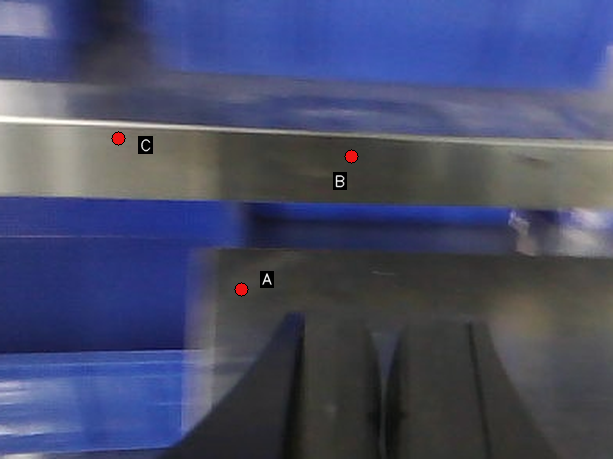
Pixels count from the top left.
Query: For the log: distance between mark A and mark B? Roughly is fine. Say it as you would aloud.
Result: five inches
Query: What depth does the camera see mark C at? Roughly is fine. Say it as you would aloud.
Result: seventeen inches
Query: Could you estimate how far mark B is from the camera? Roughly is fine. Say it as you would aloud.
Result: eighteen inches
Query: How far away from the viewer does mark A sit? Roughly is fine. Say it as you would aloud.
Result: twenty inches
